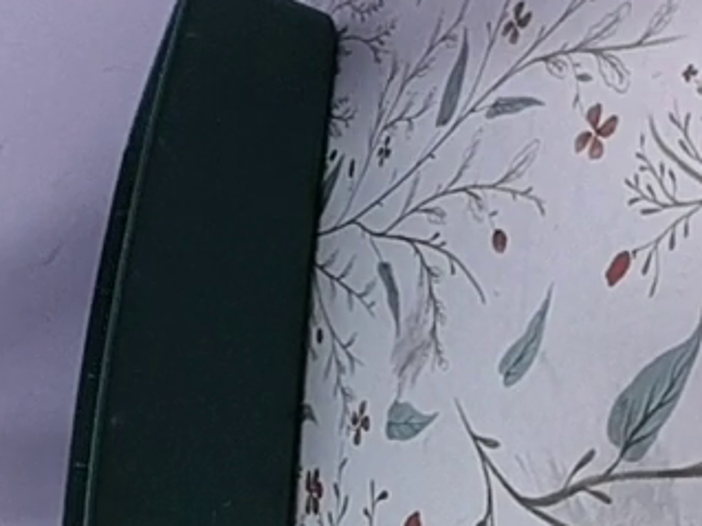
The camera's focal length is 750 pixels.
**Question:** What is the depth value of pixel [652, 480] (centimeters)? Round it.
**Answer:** Around 13cm.

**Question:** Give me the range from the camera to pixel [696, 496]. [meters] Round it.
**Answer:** Pixel [696, 496] sits about 0.12m away.

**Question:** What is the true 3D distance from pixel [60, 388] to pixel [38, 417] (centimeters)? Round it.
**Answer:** Somewhere around 3cm.

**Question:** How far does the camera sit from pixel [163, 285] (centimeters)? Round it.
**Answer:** Its depth is about 29cm.

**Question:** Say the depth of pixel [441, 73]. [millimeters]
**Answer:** 254mm or so.

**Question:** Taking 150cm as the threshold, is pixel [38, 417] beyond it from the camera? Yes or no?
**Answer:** no

